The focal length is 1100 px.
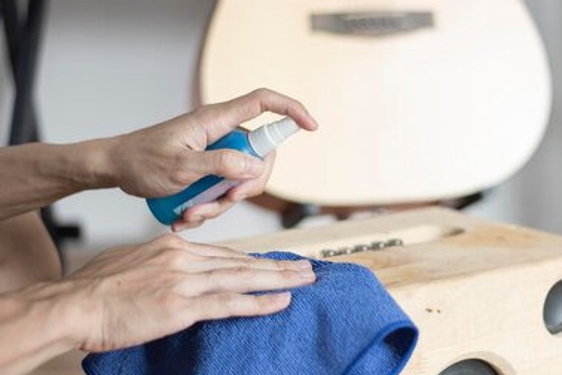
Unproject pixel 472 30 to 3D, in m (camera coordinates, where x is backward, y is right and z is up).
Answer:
(-1.60, 0.28, 0.23)

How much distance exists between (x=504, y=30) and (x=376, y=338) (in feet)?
2.95

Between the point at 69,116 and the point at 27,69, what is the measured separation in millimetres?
322

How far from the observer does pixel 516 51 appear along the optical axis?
1601 mm

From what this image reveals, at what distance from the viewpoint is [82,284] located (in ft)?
2.50

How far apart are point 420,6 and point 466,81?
13 cm

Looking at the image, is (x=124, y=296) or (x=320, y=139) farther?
(x=320, y=139)

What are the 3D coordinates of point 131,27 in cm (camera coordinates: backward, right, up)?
(-215, -29, 31)

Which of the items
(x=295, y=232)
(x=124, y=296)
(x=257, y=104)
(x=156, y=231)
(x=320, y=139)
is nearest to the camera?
(x=124, y=296)

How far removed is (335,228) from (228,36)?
447mm

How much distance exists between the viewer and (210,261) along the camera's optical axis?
83 centimetres

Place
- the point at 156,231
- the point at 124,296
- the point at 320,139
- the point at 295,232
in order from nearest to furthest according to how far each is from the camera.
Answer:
1. the point at 124,296
2. the point at 295,232
3. the point at 320,139
4. the point at 156,231

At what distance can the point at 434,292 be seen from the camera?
94 cm

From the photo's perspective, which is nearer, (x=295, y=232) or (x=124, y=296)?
(x=124, y=296)

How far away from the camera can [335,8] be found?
61.8 inches

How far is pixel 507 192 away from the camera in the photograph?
2.14 meters

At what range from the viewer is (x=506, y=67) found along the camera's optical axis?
5.21 feet

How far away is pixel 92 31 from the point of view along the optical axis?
2158 mm

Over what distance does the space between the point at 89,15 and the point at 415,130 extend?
86cm

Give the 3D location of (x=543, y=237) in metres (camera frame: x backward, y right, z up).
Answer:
(-1.09, 0.26, -0.05)

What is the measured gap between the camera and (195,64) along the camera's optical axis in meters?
1.54

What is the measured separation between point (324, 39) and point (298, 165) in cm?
20

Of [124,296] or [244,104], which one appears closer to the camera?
[124,296]
